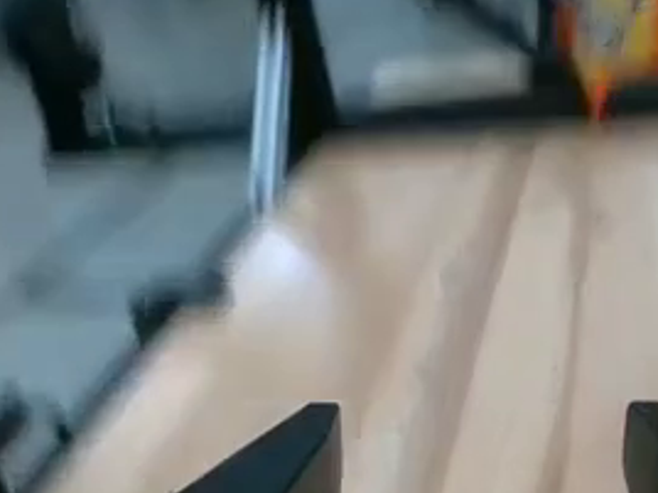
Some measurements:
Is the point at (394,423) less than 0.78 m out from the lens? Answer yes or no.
Yes
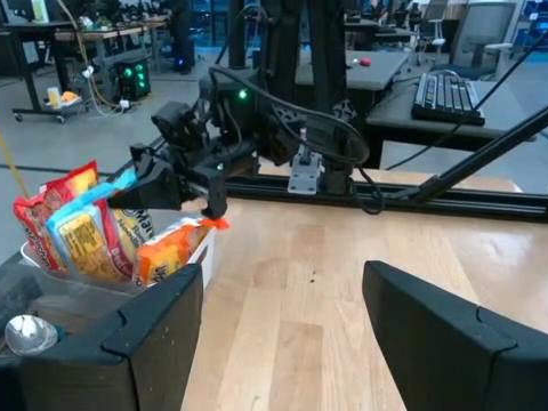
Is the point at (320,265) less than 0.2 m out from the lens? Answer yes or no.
No
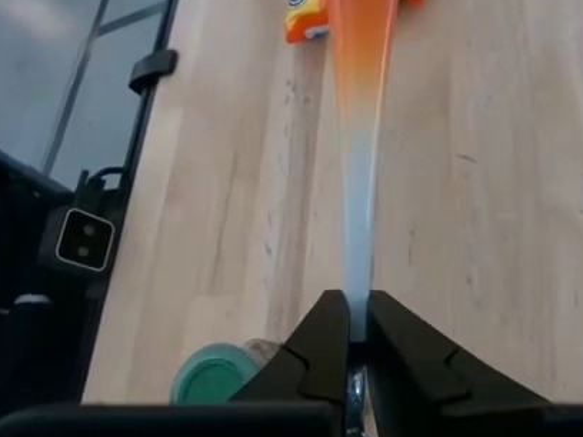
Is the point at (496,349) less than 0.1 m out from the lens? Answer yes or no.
No
